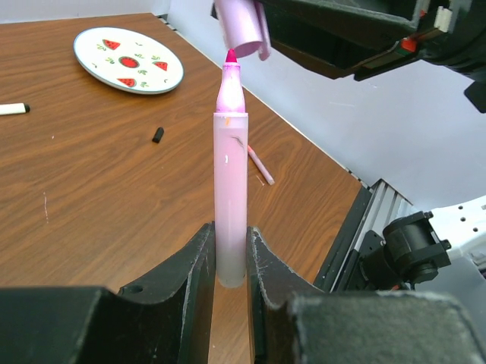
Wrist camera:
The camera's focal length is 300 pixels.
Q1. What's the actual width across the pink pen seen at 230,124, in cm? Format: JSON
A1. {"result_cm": 1.4}

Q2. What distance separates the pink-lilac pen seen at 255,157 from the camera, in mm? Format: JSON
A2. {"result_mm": 579}

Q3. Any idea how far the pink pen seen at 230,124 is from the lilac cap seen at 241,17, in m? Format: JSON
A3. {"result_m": 0.047}

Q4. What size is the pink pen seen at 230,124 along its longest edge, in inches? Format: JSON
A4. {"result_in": 4.1}

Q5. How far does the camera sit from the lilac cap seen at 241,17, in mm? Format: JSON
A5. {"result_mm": 124}

